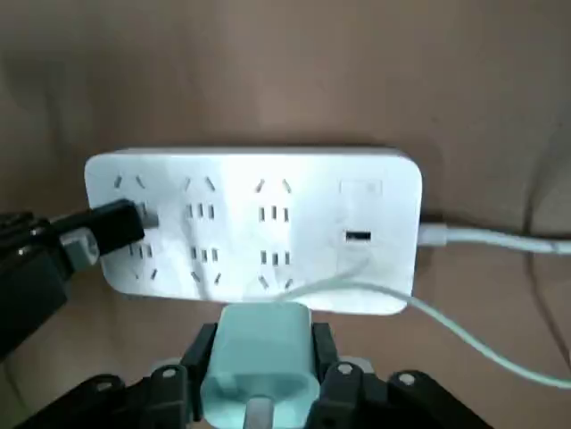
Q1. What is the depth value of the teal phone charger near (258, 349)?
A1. 131 millimetres.

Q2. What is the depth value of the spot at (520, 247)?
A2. 181 millimetres.

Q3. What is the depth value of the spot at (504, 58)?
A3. 168 millimetres.

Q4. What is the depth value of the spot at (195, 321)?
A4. 243 millimetres.

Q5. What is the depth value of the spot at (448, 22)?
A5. 168 millimetres.

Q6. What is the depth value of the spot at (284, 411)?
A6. 127 millimetres.

